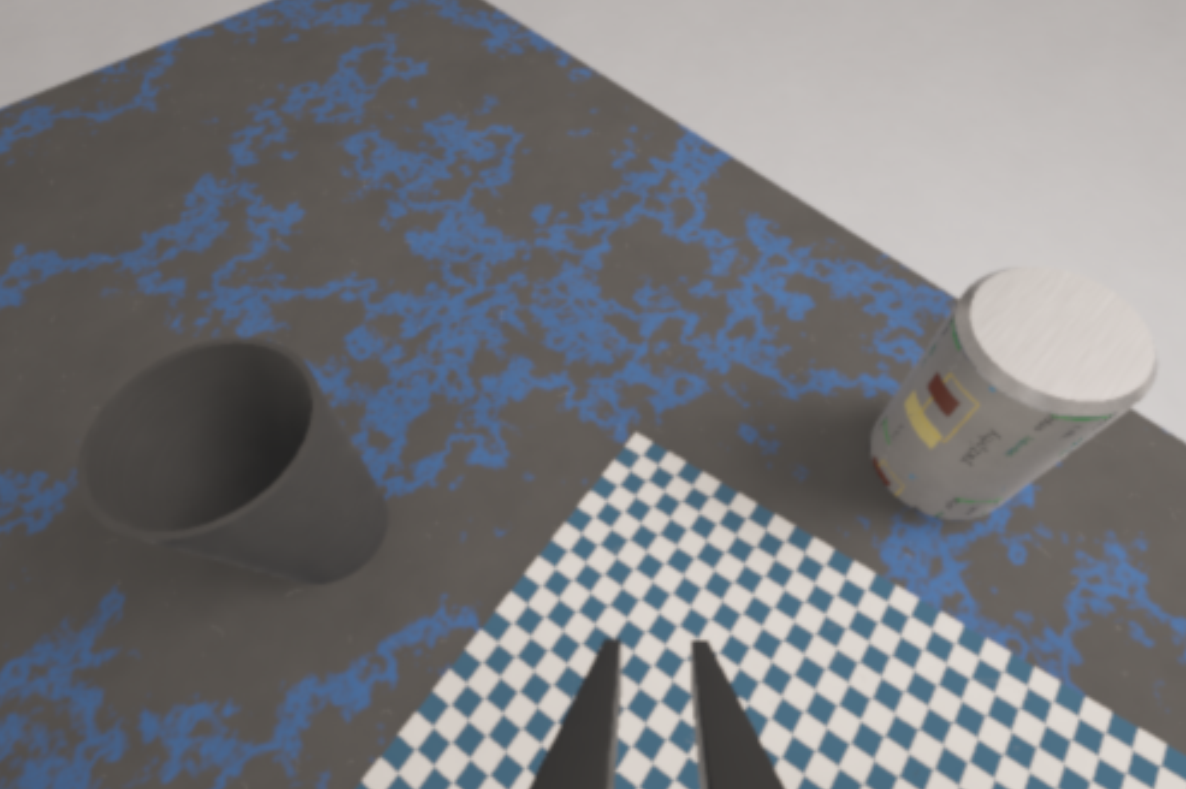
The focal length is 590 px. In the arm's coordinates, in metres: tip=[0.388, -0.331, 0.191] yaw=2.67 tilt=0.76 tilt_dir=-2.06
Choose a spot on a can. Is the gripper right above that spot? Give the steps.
Can: pixel (1011, 390)
Where the gripper would land if lowered straight down: (650, 716)
Offset right in the picture: about 0.133 m
Offset up in the picture: about 0.105 m
Picture right, in the arm's axes = (cos(yaw), sin(yaw)) = (cos(2.67), sin(2.67)) = (-0.891, 0.454)
Picture up, in the arm's axes = (-sin(yaw), cos(yaw)) = (-0.454, -0.891)
Move = offset right * picture right + offset up * picture up = 0.133 * (-0.891, 0.454) + 0.105 * (-0.454, -0.891) = (-0.166, -0.033) m
Goal = tip + move = (0.388, -0.331) + (-0.166, -0.033) = (0.222, -0.364) m
Length of the move = sqrt((-0.166)^2 + (-0.033)^2) = 0.169 m
Lined up (within 0.02 m)? 0.169 >= 0.02, so no
